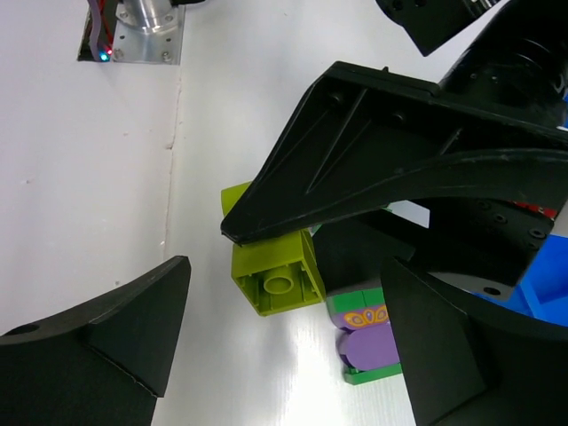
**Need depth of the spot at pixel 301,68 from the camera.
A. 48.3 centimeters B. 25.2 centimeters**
A. 48.3 centimeters

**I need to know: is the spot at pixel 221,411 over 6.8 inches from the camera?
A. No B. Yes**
B. Yes

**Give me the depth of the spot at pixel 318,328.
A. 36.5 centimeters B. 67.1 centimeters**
A. 36.5 centimeters

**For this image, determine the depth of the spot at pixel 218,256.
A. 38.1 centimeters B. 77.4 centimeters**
A. 38.1 centimeters

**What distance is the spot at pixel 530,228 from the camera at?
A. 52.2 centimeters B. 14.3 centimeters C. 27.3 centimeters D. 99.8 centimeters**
B. 14.3 centimeters

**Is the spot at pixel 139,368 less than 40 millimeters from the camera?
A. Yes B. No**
B. No

